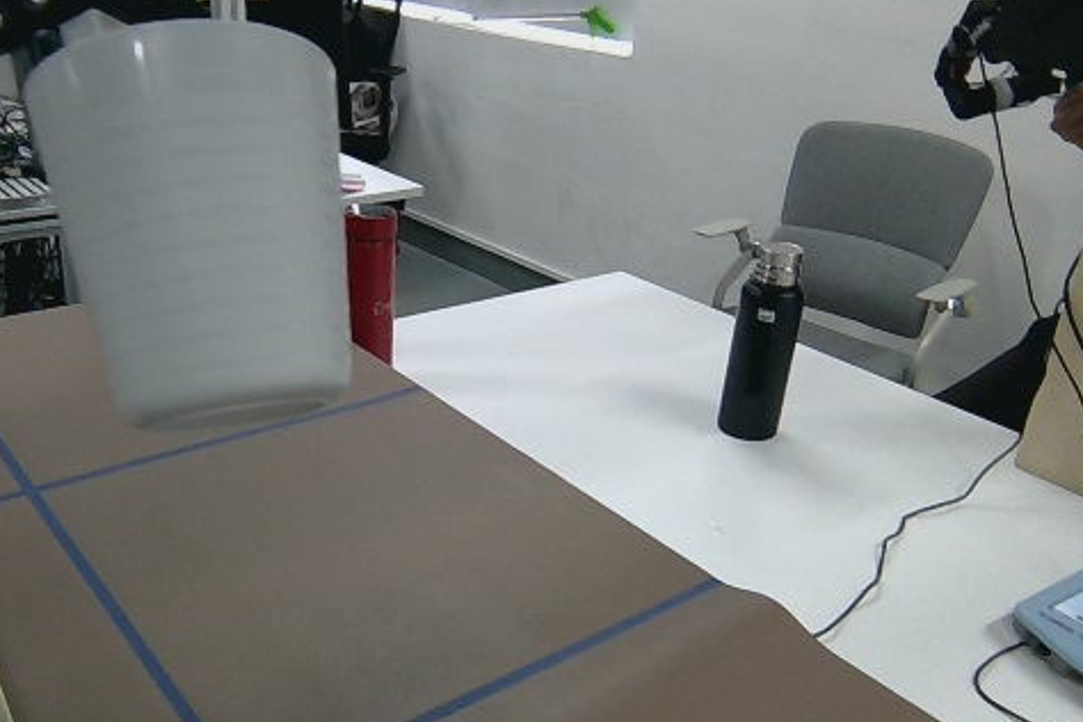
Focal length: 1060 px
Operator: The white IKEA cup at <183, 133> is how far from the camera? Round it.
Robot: Measured from the camera, the white IKEA cup at <183, 133> is 0.28 metres away.
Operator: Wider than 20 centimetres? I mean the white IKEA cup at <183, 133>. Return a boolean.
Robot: false
